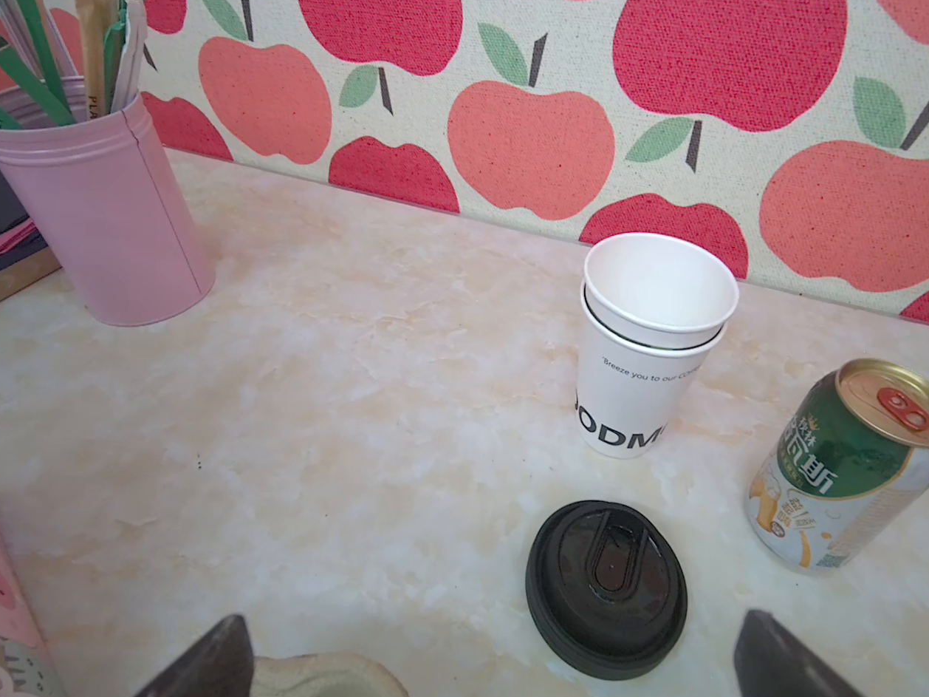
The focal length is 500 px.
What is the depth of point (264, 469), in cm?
34.0
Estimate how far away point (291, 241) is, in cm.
52.7
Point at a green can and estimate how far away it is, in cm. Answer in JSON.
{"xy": [866, 443], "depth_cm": 23.6}
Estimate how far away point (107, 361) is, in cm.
40.2
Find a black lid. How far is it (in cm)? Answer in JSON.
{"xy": [605, 585], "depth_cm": 26.6}
